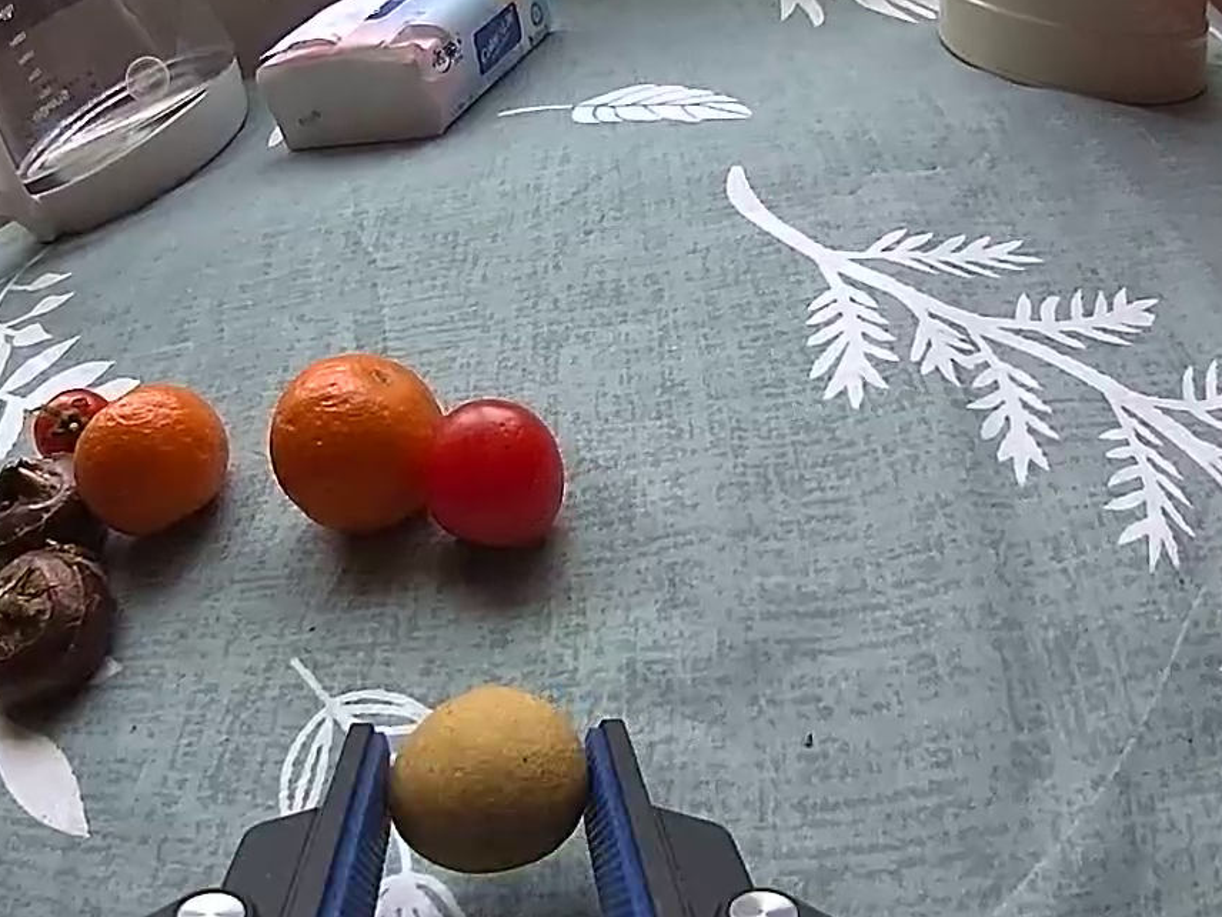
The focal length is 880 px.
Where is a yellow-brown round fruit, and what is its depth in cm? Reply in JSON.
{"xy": [487, 782], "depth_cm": 11.0}
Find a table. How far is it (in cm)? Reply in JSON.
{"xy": [922, 583], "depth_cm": 14.3}
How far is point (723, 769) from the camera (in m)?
0.134
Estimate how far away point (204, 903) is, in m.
0.078
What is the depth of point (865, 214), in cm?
21.7
